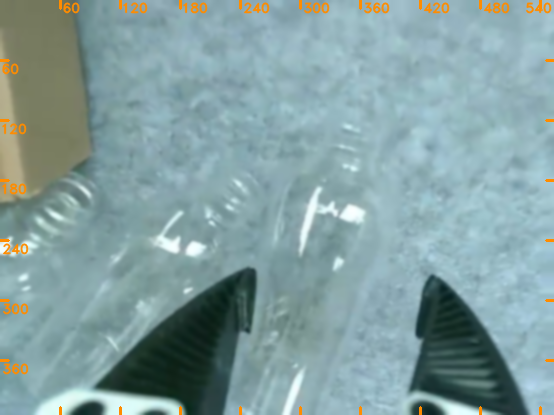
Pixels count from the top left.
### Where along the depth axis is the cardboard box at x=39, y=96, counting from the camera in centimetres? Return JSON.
{"result_cm": 11.0}

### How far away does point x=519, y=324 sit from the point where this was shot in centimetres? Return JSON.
{"result_cm": 16.7}

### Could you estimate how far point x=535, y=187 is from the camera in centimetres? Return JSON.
{"result_cm": 14.3}

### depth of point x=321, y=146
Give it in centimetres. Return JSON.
{"result_cm": 13.9}

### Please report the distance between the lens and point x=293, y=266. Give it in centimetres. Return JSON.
{"result_cm": 16.0}

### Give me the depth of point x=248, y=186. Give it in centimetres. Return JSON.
{"result_cm": 14.7}

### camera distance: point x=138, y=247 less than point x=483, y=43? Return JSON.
{"result": false}

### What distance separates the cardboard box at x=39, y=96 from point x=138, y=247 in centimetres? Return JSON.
{"result_cm": 6.9}

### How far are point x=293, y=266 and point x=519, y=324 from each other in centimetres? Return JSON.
{"result_cm": 10.0}

